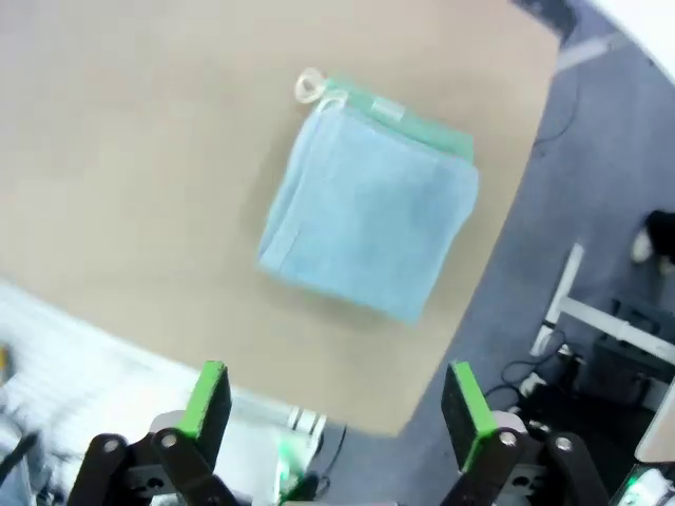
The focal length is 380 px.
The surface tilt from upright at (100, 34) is 90 deg.
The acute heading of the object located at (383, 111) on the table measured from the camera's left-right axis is 22 deg.
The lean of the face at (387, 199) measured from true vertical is 86 deg.
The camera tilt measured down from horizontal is 79 deg.
